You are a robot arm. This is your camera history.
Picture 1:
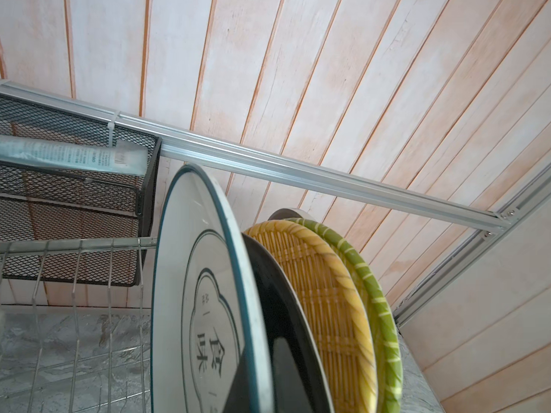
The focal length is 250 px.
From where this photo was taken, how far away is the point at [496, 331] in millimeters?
588 millimetres.
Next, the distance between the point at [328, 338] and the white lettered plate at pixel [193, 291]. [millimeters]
85 millimetres.
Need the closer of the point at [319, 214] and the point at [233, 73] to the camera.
The point at [233, 73].
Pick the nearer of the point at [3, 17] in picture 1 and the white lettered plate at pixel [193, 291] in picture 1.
The white lettered plate at pixel [193, 291] in picture 1.
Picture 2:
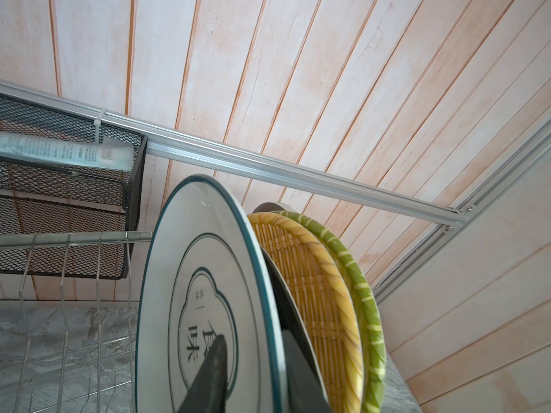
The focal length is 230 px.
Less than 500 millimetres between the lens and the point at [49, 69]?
Yes.
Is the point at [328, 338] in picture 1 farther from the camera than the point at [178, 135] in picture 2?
No.
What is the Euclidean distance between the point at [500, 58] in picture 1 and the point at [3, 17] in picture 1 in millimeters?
616 millimetres.
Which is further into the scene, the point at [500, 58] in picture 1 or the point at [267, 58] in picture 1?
The point at [500, 58] in picture 1.
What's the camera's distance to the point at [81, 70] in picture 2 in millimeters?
258 millimetres.
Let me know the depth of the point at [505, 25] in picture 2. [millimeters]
384 millimetres.
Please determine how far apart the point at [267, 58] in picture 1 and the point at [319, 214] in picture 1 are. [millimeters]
276 millimetres.
